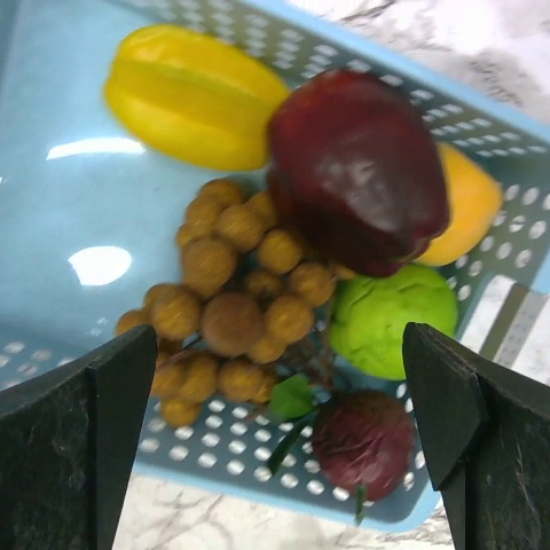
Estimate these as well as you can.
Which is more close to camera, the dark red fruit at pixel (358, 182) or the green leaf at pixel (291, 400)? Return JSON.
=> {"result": "dark red fruit"}
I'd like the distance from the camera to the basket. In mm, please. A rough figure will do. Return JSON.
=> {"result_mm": 253}
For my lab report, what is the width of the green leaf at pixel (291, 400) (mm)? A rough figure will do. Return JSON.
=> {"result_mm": 25}
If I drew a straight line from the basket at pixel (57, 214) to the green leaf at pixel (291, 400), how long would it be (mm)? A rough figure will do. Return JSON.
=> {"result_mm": 167}
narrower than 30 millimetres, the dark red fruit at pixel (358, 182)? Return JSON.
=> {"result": false}
